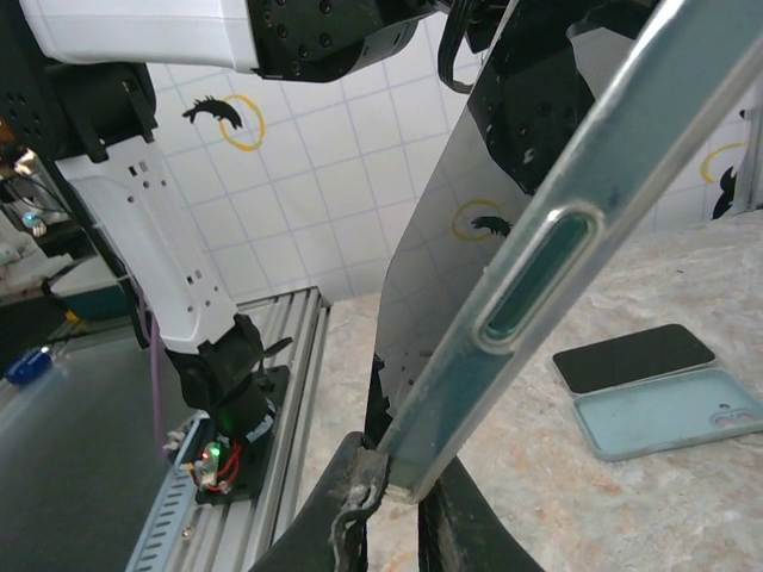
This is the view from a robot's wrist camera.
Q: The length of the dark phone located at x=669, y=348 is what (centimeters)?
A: around 14.4cm
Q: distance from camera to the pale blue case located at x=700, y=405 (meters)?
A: around 0.421m
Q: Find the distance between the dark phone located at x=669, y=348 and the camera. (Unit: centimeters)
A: around 48.2cm
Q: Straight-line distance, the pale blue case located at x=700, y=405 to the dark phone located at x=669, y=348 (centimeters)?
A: around 7.6cm
